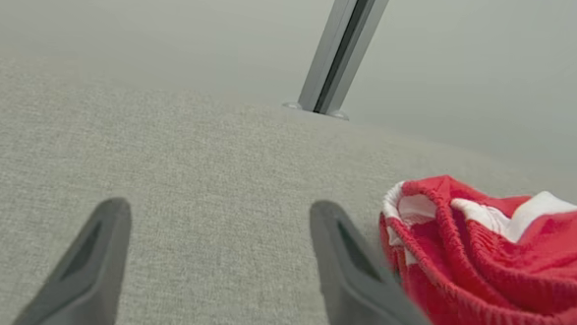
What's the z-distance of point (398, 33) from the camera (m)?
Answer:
0.707 metres
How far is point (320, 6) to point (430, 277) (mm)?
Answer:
512 millimetres
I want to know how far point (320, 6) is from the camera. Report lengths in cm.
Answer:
66.0 centimetres
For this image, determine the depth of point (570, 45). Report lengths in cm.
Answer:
74.3 centimetres
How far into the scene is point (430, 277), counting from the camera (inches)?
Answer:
8.6 inches
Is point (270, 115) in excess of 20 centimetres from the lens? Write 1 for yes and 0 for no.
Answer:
1
